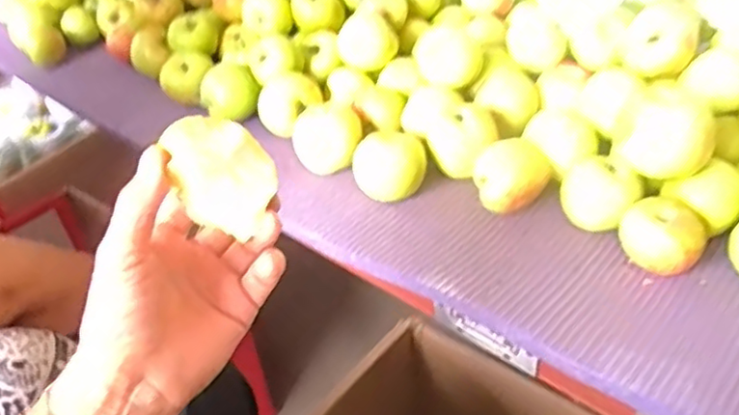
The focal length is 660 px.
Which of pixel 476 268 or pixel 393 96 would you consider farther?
pixel 393 96

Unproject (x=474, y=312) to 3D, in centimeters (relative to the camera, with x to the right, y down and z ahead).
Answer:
(7.9, 7.9, 50.0)

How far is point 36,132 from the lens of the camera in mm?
1071

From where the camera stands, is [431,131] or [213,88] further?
[213,88]

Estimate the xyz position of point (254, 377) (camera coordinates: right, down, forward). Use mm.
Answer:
(-161, 238, 925)

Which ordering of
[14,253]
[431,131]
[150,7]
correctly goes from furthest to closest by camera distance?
[150,7] → [431,131] → [14,253]

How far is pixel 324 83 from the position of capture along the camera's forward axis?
74.6cm

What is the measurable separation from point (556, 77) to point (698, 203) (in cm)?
21.3

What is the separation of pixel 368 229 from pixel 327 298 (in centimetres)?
40.5

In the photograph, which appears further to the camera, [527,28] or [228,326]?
[527,28]

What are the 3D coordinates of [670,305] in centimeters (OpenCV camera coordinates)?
(22.6, 7.4, 49.8)

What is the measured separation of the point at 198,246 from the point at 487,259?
0.891ft

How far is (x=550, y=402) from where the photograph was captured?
2.244ft

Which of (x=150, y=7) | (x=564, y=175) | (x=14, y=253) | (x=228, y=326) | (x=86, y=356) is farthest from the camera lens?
(x=150, y=7)

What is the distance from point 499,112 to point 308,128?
7.46 inches

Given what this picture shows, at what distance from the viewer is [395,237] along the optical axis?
58.1 cm

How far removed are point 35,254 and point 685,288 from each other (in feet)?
1.68

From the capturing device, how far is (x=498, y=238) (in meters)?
0.57

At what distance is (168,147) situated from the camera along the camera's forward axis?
1.047ft

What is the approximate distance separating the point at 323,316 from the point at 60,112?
1.850 ft

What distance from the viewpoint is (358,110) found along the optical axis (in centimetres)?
67.5

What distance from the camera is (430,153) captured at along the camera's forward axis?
2.067ft

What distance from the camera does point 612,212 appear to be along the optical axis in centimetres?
54.6
